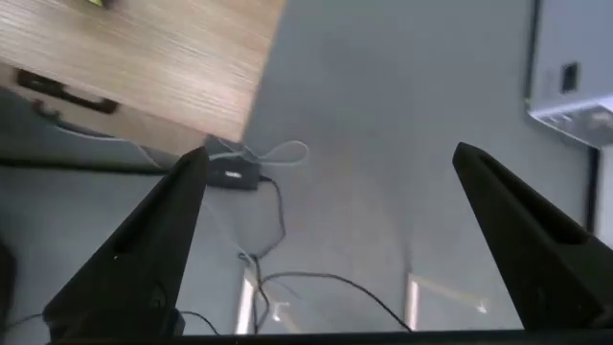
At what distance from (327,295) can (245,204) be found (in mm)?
452

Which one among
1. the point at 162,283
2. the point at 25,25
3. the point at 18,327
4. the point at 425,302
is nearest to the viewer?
the point at 162,283

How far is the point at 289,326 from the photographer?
1071mm

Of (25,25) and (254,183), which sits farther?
(254,183)

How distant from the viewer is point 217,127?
362mm

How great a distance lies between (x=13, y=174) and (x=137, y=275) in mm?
1065

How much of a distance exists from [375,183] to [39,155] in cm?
106.6

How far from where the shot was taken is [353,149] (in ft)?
3.82

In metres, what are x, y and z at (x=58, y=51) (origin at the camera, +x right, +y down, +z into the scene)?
(-0.237, -0.114, 0.294)

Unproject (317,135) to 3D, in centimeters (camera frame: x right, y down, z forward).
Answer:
(3.8, -12.4, 111.2)

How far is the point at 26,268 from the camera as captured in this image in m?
0.84

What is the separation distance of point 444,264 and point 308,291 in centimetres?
62.8

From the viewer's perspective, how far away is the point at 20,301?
2.729 feet

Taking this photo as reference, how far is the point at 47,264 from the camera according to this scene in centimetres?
85.9

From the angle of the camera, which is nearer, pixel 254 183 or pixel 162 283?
pixel 162 283

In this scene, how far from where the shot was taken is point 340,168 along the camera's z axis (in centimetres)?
114.2

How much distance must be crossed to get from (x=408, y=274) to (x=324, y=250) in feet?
1.31

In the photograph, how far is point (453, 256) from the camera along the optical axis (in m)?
1.35

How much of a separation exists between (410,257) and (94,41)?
1243 millimetres

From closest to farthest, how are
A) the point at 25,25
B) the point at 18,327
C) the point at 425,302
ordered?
the point at 25,25, the point at 18,327, the point at 425,302

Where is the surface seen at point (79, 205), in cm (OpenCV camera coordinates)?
(-65.4, 10.1, 88.4)

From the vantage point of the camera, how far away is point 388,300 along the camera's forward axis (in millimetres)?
1227

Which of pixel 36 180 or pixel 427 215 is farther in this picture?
pixel 427 215
